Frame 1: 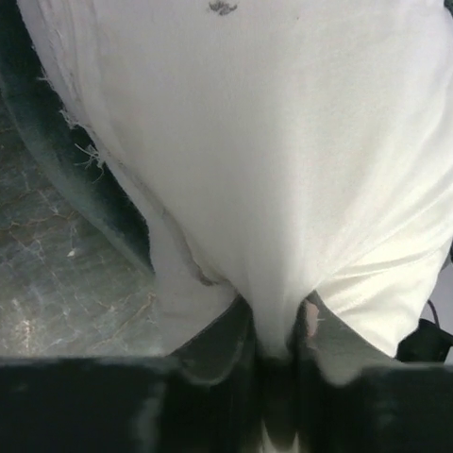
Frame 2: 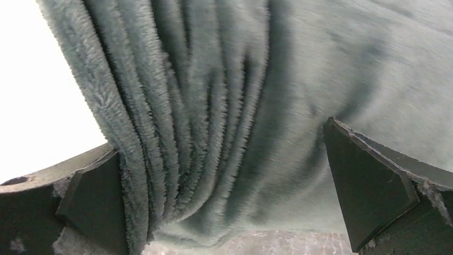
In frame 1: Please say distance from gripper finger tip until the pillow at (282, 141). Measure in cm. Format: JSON {"answer_cm": 4.9}
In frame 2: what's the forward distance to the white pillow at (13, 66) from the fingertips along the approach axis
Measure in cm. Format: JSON {"answer_cm": 4.0}
